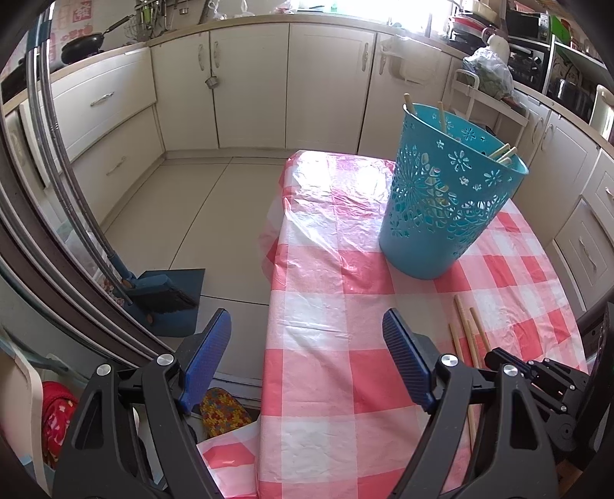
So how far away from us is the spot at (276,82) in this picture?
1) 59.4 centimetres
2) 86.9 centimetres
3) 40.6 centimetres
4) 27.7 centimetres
2
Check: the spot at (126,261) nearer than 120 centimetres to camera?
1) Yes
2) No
1
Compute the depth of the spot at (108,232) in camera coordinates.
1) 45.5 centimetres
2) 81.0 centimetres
2
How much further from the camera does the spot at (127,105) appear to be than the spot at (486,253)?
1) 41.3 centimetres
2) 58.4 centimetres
1
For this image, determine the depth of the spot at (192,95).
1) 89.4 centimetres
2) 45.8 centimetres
1
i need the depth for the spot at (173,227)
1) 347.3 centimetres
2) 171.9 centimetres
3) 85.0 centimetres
3
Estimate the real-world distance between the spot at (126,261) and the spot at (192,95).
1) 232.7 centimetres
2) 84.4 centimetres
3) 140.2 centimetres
2
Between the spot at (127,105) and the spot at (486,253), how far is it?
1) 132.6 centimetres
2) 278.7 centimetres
1
